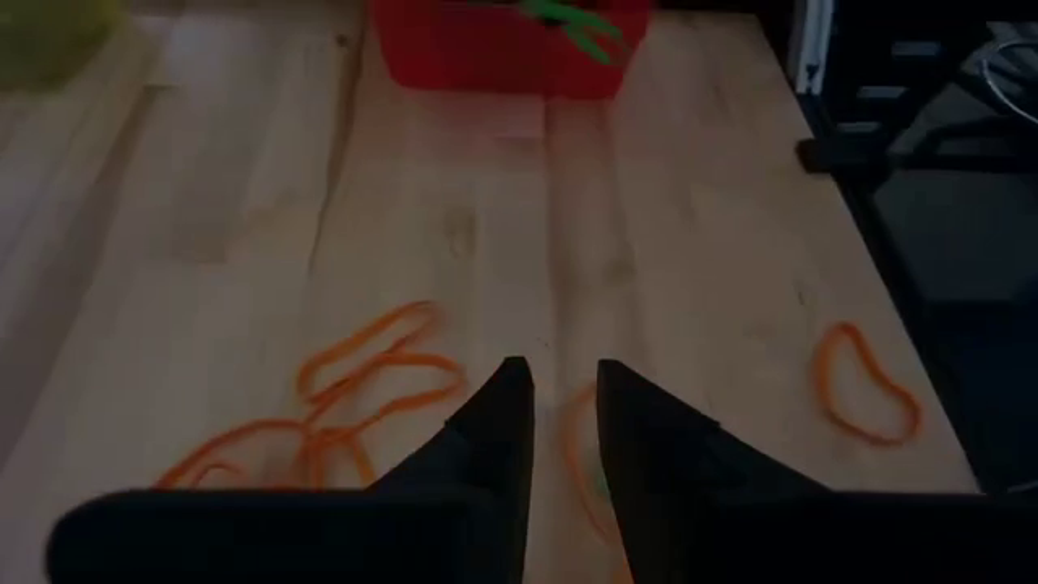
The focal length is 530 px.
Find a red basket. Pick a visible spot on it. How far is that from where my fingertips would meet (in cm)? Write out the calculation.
Where the fingertips would meet: at (571, 388), depth ≈ 11.0 cm
Red basket: at (459, 46), depth ≈ 34.3 cm
Ahead = object depth - fingertip depth = 34.3 - 11.0 = 23.3 cm
Right of the fingertips ≈ -5.1 cm
Down from the fingertips ≈ -18.3 cm
Total distance = sqrt(ahead^2 + right^2 + down^2) = sqrt(23.3^2 + (-5.1)^2 + (-18.3)^2) = 30.1 cm
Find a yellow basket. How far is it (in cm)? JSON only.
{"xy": [55, 31], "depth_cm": 34.3}
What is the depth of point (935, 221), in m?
1.293
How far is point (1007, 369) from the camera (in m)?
0.282
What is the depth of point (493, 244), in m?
0.306
